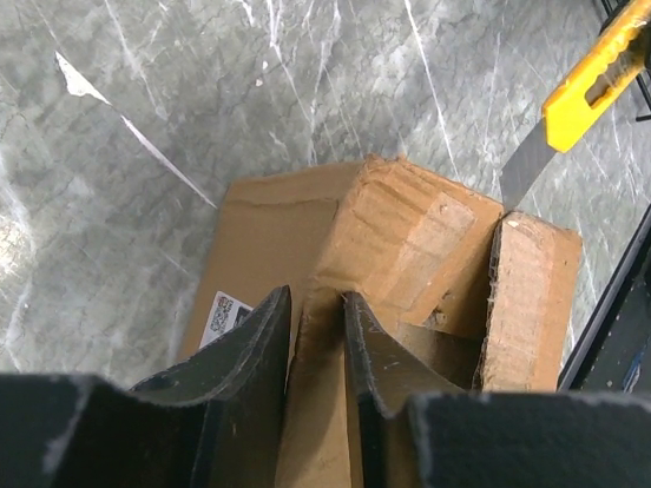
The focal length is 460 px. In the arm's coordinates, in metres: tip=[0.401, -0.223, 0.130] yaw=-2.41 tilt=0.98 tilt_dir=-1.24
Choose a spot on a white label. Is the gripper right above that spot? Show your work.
White label: at (227, 312)
Where the gripper would land: (316, 300)
Offset right in the image ≈ -0.014 m
Offset up in the image ≈ -0.010 m
Image right, in the arm's axes = (cos(yaw), sin(yaw)) = (cos(-2.41), sin(-2.41)) = (-0.744, -0.668)
Image up, in the arm's axes = (-sin(yaw), cos(yaw)) = (0.668, -0.744)
Move = offset right × image right + offset up × image up = -0.014 × (-0.744, -0.668) + (-0.010) × (0.668, -0.744) = (0.004, 0.017) m
Goal = tip + move = (0.401, -0.223) + (0.004, 0.017) = (0.405, -0.206) m
Distance to move = √(0.004² + 0.017²) = 0.017 m
Lined up (within 0.02 m)? 0.017 < 0.02, so yes
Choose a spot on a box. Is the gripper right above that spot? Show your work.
Box: at (387, 230)
Where the gripper would land: (316, 300)
Offset right in the image ≈ 0.017 m
Offset up in the image ≈ 0.024 m
Image right, in the arm's axes = (cos(yaw), sin(yaw)) = (cos(-2.41), sin(-2.41)) = (-0.744, -0.668)
Image up, in the arm's axes = (-sin(yaw), cos(yaw)) = (0.668, -0.744)
Move = offset right × image right + offset up × image up = 0.017 × (-0.744, -0.668) + 0.024 × (0.668, -0.744) = (0.003, -0.029) m
Goal = tip + move = (0.401, -0.223) + (0.003, -0.029) = (0.404, -0.252) m
Distance to move = √(0.003² + (-0.029)²) = 0.029 m
Lined up (within 0.02 m)? 0.029 ≥ 0.02, so no
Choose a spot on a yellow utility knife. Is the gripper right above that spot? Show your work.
Yellow utility knife: at (593, 84)
Where the gripper would land: (316, 300)
Offset right in the image ≈ 0.089 m
Offset up in the image ≈ 0.076 m
Image right, in the arm's axes = (cos(yaw), sin(yaw)) = (cos(-2.41), sin(-2.41)) = (-0.744, -0.668)
Image up, in the arm's axes = (-sin(yaw), cos(yaw)) = (0.668, -0.744)
Move = offset right × image right + offset up × image up = 0.089 × (-0.744, -0.668) + 0.076 × (0.668, -0.744) = (-0.015, -0.116) m
Goal = tip + move = (0.401, -0.223) + (-0.015, -0.116) = (0.386, -0.339) m
Distance to move = √((-0.015)² + (-0.116)²) = 0.117 m
Lined up (within 0.02 m)? 0.117 ≥ 0.02, so no
